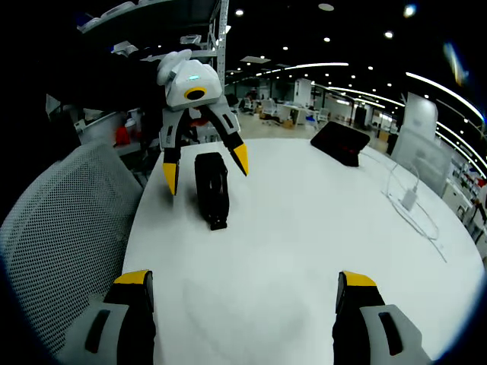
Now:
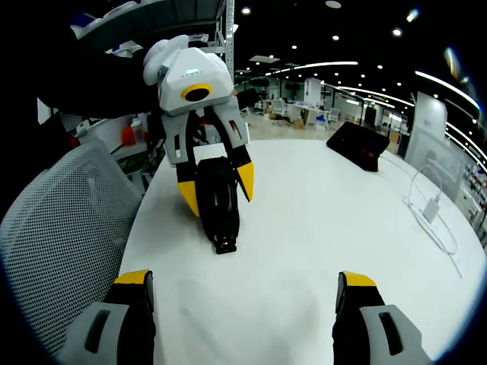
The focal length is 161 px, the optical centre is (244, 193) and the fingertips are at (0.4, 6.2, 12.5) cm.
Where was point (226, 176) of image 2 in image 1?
[218, 167]
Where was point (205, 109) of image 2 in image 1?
[200, 107]
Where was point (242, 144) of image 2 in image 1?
[235, 131]
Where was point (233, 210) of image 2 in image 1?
[224, 193]
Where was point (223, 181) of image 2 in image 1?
[216, 170]
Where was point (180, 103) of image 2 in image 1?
[182, 101]
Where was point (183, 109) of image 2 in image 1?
[183, 105]
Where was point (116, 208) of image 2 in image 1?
[118, 204]
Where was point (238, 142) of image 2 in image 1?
[232, 130]
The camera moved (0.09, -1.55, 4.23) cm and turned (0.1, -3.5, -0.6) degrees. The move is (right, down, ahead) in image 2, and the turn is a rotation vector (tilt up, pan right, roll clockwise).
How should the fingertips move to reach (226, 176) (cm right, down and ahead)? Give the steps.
In image 1: (218, 167)
Lens distortion: small
With the camera's turn undone = (218, 167) rotated by (-0.1, 3.5, 0.6) degrees = (228, 167)
Shift in y = 167 - 176 = -9 px, too small to triangulate
Depth by eye ≈ 18.0 cm
Right of the camera = (x - centre x) * depth / focal length = (226 - 244) * 18.0 / 161 = -2.0 cm
Down from the camera = (y - centre y) * depth / focal length = (176 - 193) * 18.0 / 161 = -1.9 cm
Offset = (right, down, depth) - fingertips = (-2.0, -1.9, 18.0) - (0.4, 6.2, 12.5) = (-2.4, -8.1, 5.5) cm
Between the fingers? no
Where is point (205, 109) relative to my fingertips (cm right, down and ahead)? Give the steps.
In image 1: (200, 107)
Lens distortion: too large to triangulate
Depth by eye ≈ 17.0 cm
Right of the camera ≈ -4.8 cm
Down from the camera ≈ -10.1 cm
Offset = (right, down, depth) - fingertips = (-4.8, -10.1, 17.0) - (0.4, 6.2, 12.5) = (-5.2, -16.3, 4.5) cm
Between the fingers? no
